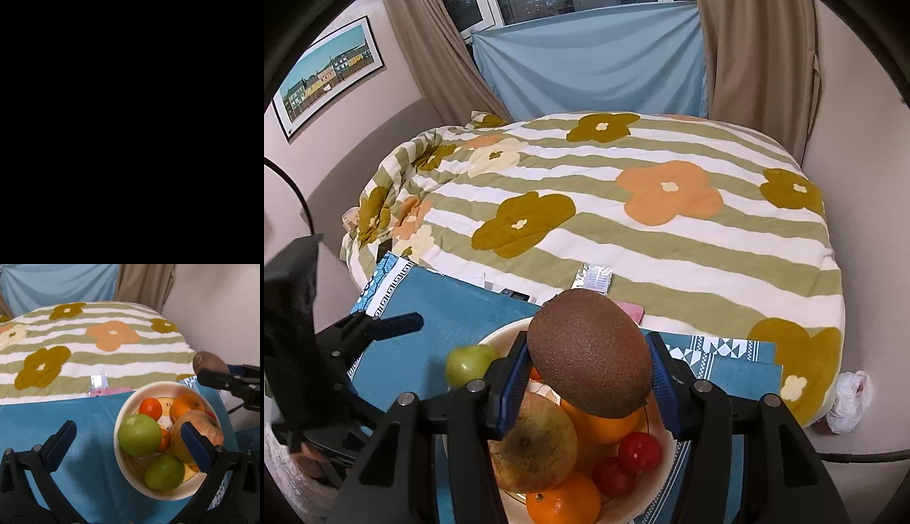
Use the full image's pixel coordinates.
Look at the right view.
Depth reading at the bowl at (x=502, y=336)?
The bowl at (x=502, y=336) sits about 21.4 cm away.
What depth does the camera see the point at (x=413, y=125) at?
Roughly 103.5 cm.
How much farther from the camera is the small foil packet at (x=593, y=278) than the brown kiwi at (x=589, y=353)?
Approximately 39.9 cm.
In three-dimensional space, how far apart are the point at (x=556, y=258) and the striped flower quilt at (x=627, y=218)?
19.3 cm
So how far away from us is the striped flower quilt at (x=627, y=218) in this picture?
About 56.8 cm from the camera.
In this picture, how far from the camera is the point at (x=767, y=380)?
Maybe 16.3 cm.
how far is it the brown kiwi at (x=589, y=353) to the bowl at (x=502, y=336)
Approximately 14.8 cm.
